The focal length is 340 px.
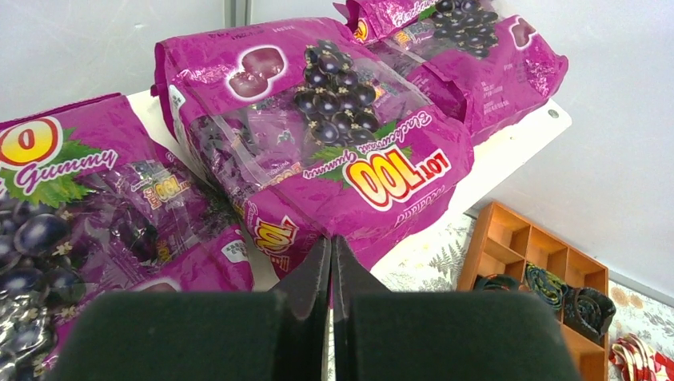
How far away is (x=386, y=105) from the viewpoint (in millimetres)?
201

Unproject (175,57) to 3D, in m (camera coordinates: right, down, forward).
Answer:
(-0.080, -0.066, 0.170)

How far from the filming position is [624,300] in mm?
695

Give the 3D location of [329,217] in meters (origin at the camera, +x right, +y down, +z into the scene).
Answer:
(-0.003, 0.012, 0.146)

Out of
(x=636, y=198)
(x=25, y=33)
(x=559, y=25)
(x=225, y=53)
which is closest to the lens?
(x=225, y=53)

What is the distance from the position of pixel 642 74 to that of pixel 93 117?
0.579 meters

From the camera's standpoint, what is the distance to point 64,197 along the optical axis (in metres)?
0.131

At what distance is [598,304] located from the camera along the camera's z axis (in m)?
0.591

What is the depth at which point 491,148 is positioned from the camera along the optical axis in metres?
0.297

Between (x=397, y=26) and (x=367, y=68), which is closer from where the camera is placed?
(x=367, y=68)

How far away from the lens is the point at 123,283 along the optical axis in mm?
129

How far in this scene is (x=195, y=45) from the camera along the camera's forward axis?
17.7 centimetres

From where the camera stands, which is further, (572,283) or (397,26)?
(572,283)

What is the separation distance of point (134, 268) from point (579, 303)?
694 millimetres

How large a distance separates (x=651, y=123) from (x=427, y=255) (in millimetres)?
380

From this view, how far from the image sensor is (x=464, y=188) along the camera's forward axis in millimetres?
268

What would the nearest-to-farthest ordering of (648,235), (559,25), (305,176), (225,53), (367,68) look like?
(305,176), (225,53), (367,68), (559,25), (648,235)

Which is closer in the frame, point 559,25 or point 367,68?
point 367,68

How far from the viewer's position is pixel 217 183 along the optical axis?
16.5cm

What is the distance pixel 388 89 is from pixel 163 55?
0.124 meters

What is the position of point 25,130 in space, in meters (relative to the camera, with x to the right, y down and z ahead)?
(-0.127, -0.025, 0.140)

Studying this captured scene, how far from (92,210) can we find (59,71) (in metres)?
0.256

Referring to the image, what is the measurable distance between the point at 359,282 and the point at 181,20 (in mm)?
465
